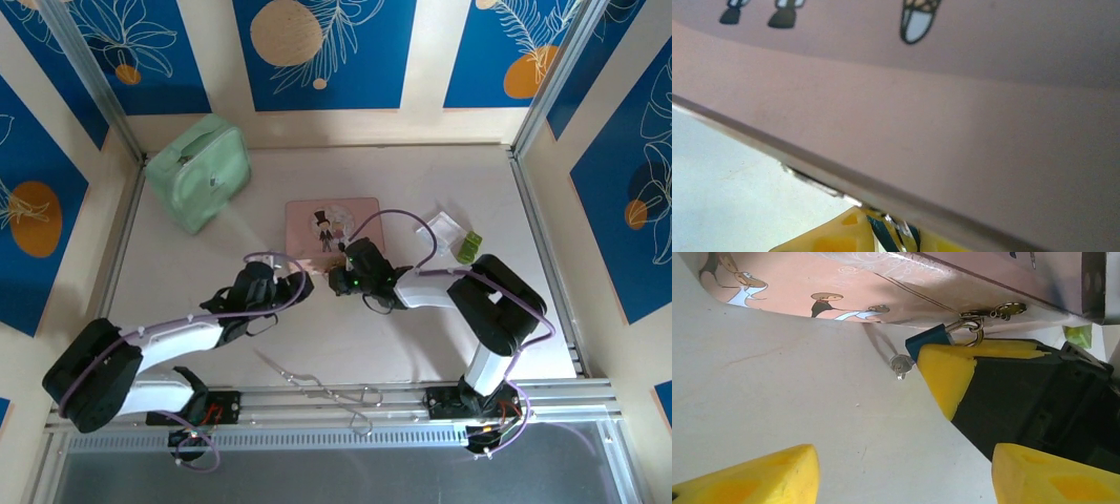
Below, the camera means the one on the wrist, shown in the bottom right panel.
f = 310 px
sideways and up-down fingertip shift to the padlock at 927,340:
1.3cm right; 0.0cm up
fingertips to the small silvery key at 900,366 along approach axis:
9.7cm
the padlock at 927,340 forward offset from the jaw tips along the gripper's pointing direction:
8.7cm
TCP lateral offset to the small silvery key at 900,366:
0.2cm left
